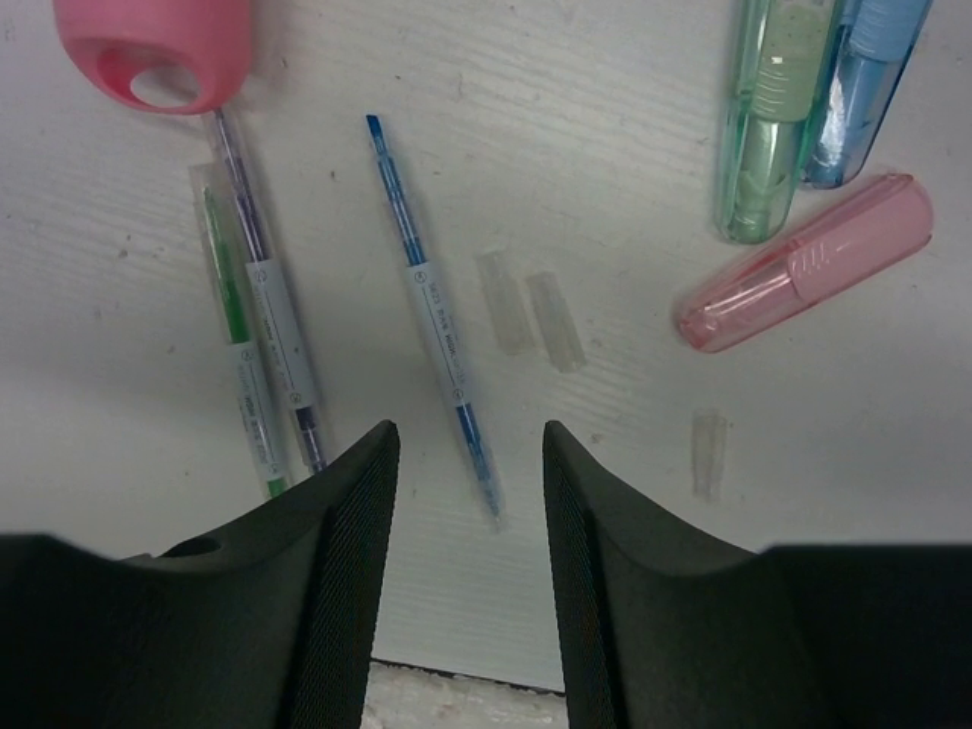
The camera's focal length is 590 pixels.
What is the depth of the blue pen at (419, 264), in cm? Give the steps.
True span ≈ 14.1 cm
Endpoints: (377, 118), (493, 519)
Span in pixels = √((493 - 377)² + (519 - 118)²) = 417 px
Depth = focal length × true span / span in pixels = 590 × 14.1 / 417 = 19.9 cm
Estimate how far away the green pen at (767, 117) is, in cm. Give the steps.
True span ≈ 2.4 cm
Endpoints: (729, 112), (808, 124)
Span in pixels = √((808 - 729)² + (124 - 112)²) = 80 px
Depth = focal length × true span / span in pixels = 590 × 2.4 / 80 = 17.7 cm
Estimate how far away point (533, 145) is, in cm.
18.1
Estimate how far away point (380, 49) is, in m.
0.170
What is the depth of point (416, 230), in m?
0.185
